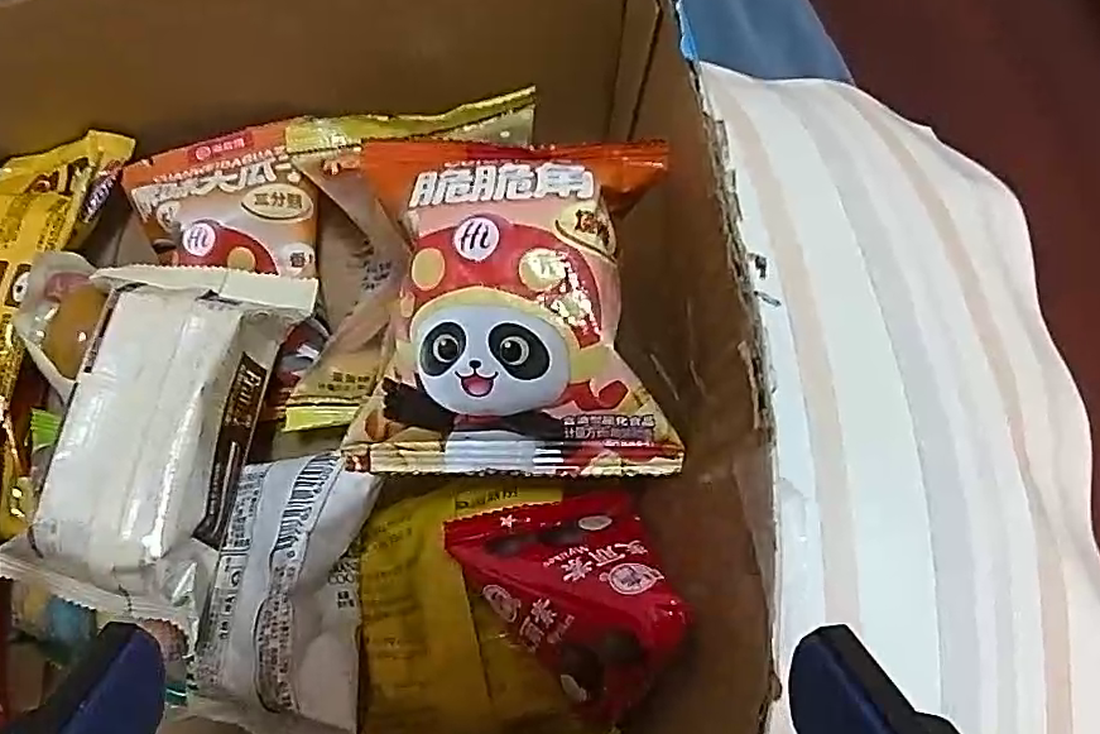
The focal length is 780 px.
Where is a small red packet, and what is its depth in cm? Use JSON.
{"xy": [582, 586], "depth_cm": 17.5}
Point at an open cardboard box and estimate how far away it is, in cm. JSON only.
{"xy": [681, 308], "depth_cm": 19.3}
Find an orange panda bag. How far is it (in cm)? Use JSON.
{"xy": [517, 308], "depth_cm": 17.9}
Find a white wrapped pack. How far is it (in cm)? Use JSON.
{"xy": [138, 422], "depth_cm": 20.5}
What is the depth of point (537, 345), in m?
0.179
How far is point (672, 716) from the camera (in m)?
0.168
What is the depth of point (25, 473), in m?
0.242
